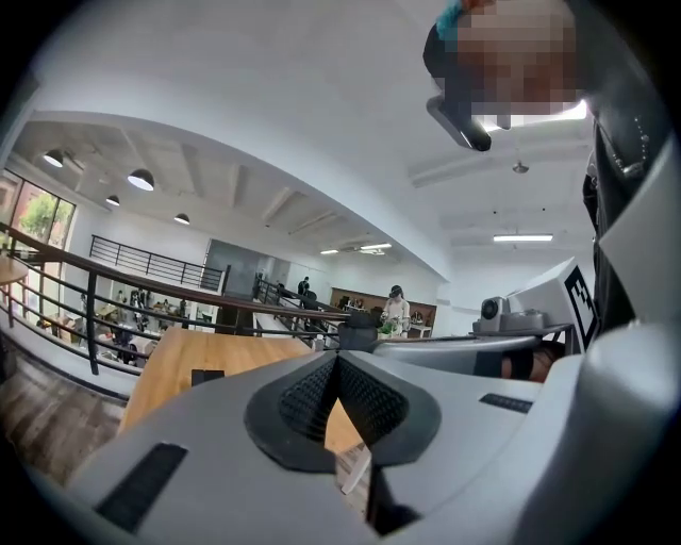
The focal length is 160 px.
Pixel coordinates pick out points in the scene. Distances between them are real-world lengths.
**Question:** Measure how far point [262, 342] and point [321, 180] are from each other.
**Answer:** Around 153.0cm

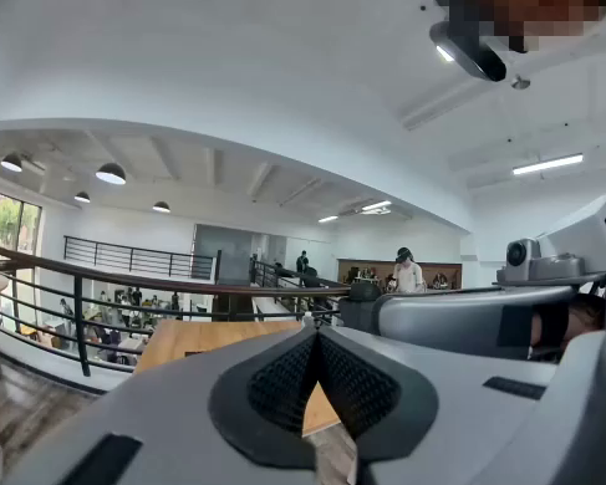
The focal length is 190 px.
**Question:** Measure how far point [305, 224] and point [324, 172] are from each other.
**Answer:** Around 543.5cm

